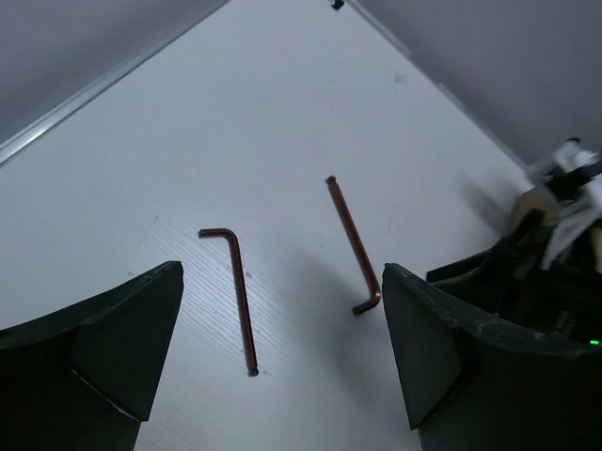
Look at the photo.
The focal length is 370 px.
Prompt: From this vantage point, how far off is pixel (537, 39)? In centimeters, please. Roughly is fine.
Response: 56 centimeters.

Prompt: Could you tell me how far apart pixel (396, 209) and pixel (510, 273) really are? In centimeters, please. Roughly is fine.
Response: 29 centimeters.

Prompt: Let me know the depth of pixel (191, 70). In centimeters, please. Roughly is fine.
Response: 46 centimeters.

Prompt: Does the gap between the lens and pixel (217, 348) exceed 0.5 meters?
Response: Nope.

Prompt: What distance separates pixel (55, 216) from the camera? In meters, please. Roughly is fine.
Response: 0.35 meters.

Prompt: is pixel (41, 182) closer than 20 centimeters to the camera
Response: Nope.

